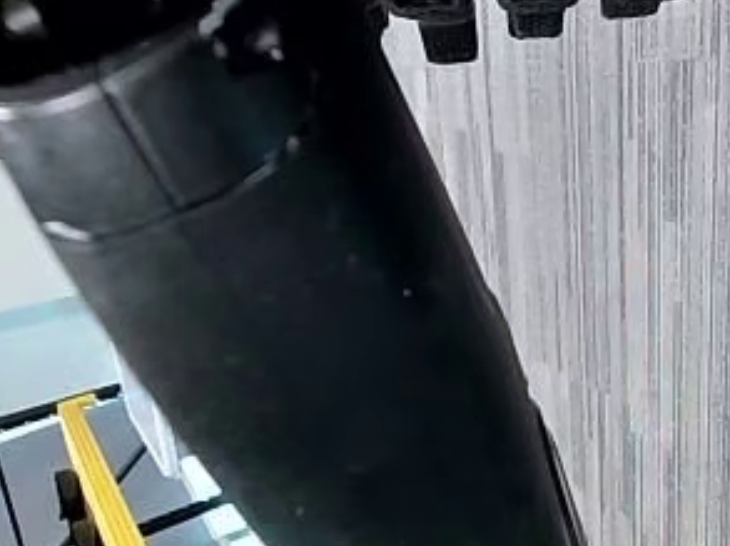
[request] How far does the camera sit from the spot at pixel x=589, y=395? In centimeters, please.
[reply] About 106.1 cm
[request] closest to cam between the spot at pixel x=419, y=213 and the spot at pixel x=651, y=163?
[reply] The spot at pixel x=419, y=213
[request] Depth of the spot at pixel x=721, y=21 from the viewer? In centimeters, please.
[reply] About 72.5 cm
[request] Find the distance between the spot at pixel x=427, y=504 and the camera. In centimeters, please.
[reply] About 6.4 cm
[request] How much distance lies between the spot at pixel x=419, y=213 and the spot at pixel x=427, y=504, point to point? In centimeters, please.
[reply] About 2.4 cm
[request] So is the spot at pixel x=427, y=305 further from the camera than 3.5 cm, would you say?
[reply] Yes
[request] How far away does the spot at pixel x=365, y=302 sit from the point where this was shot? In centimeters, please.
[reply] About 5.7 cm
